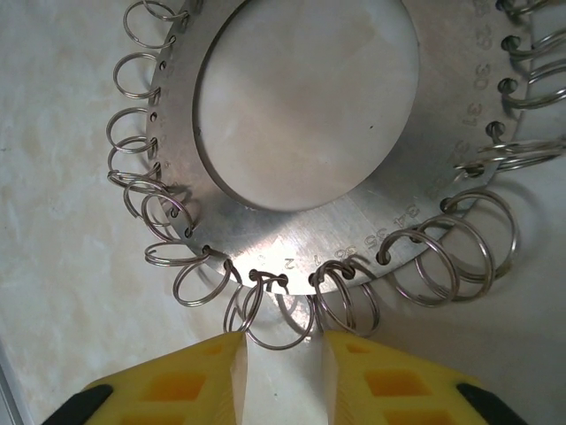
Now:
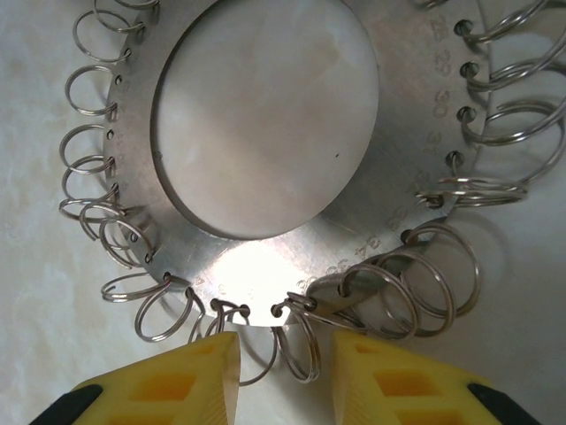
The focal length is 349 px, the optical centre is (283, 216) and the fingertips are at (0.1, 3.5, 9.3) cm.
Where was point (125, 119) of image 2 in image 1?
[168, 101]
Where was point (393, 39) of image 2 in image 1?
[434, 17]
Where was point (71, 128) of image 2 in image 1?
[116, 111]
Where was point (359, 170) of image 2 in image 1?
[398, 142]
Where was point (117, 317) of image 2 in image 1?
[152, 285]
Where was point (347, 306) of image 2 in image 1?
[385, 273]
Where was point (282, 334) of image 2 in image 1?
[319, 302]
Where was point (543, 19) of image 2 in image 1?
out of view
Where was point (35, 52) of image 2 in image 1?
[83, 39]
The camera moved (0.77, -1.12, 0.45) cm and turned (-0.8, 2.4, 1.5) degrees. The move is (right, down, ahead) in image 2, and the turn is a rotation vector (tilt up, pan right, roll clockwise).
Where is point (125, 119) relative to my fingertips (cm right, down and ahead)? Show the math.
Same point in image 1: (168, 101)
Lens distortion: small
Without the rotation = (168, 101) rotated by (0.8, -2.4, -1.5) degrees = (148, 97)
Disparity in x = 148 - 125 = 23 px
Pixels from centre = 148 - 283 = -135 px
Depth = (focal length * move right - pixels from centre * move ahead) / disparity = (349 * 0.77 - (-135) * 0.45) / 23 = (268.73 - (-60.75)) / 23 = 329.48 / 23 = 14.3 cm
Right of the camera = (x - centre x) * depth / focal length = (125 - 283) * 14.3 / 349 = -6.5 cm
Down from the camera = (y - centre y) * depth / focal length = (119 - 216) * 14.3 / 349 = -4.0 cm
From the fingertips = (right, down, depth) - fingertips = (-6.5, -4.0, 14.3) - (0.1, 3.5, 9.3) = (-6.6, -7.5, 5.0) cm
Between the fingers? no
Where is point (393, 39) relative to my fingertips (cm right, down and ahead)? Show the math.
Same point in image 1: (434, 17)
Lens distortion: small
Without the rotation = (434, 17) rotated by (0.8, -2.4, -1.5) degrees = (413, 10)
Disparity in y = 10 - 39 = -29 px
Pixels from centre = 10 - 216 = -206 px
Depth = (focal length * move down - pixels from centre * move ahead) / disparity = (349 * (-1.12) - (-206) * 0.45) / (-29) = (-390.88 - (-92.7)) / (-29) = -298.18 / (-29) = 10.3 cm
Right of the camera = (x - centre x) * depth / focal length = (393 - 283) * 10.3 / 349 = 3.2 cm
Down from the camera = (y - centre y) * depth / focal length = (39 - 216) * 10.3 / 349 = -5.2 cm
From the fingertips = (right, down, depth) - fingertips = (3.2, -5.2, 10.3) - (0.1, 3.5, 9.3) = (3.1, -8.7, 1.0) cm
Between the fingers? no
